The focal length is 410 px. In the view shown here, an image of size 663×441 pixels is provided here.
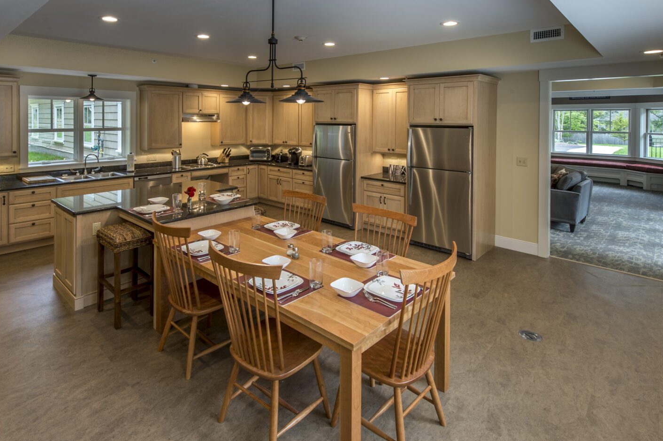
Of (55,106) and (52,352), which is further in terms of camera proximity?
(55,106)

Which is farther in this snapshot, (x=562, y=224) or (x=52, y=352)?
(x=562, y=224)

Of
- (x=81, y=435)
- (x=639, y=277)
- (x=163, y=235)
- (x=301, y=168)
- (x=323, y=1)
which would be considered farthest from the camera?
(x=301, y=168)

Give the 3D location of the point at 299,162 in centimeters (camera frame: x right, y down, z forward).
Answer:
(-64, -113, 773)

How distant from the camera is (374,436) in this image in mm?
2365

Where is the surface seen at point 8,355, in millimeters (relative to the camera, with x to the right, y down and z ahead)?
(-2360, 980, 2884)

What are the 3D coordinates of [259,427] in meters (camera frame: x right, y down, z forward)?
(-0.42, 1.17, 2.36)

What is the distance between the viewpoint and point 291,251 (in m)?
2.79

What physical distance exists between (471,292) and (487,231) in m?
1.56

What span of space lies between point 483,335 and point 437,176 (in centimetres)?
247

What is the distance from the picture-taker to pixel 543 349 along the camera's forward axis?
3.27 meters

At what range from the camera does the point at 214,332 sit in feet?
10.9

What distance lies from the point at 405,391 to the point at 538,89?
419 cm

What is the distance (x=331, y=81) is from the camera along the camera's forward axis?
6.30 m

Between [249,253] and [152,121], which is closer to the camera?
[249,253]

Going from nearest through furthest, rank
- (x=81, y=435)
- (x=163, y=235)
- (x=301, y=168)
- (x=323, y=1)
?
(x=81, y=435), (x=163, y=235), (x=323, y=1), (x=301, y=168)

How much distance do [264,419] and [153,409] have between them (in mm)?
672

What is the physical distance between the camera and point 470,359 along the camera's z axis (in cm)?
310

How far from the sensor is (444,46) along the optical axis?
4.94 meters

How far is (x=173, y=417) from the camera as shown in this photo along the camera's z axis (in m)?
2.39

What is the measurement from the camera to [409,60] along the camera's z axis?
5276 millimetres

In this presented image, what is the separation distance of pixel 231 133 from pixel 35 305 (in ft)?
15.9

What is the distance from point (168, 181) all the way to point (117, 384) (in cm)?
442
